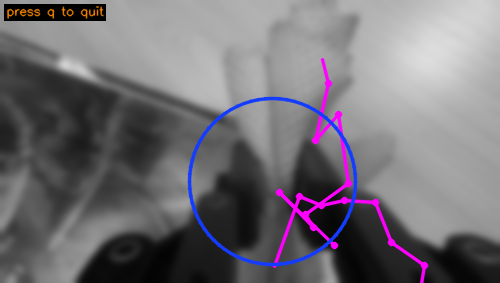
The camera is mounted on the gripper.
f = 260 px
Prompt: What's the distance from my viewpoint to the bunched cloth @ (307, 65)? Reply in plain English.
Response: The distance from the camera to the bunched cloth @ (307, 65) is 9.2 centimetres.

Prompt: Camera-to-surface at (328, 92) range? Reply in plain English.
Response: Along the camera's viewing axis, the surface at (328, 92) is 9.5 centimetres out.

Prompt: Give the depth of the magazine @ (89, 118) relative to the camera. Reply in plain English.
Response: In this image, the depth of the magazine @ (89, 118) is roughly 12.9 centimetres.

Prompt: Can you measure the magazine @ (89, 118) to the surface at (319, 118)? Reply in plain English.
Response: Straight-line distance, the magazine @ (89, 118) to the surface at (319, 118): 11.2 centimetres.

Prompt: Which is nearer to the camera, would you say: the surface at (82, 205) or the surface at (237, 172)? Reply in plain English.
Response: Between the surface at (82, 205) and the surface at (237, 172), the one that comes first in depth is the surface at (237, 172).

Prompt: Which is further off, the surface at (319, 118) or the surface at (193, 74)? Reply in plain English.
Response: Comparing the surface at (193, 74) and the surface at (319, 118), the more distant object is the surface at (193, 74).

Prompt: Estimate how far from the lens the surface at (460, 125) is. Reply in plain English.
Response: In camera coordinates, the surface at (460, 125) has a depth of 17.6 centimetres.

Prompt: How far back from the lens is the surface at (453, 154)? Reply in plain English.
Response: The surface at (453, 154) lies at roughly 16.7 centimetres from the camera.

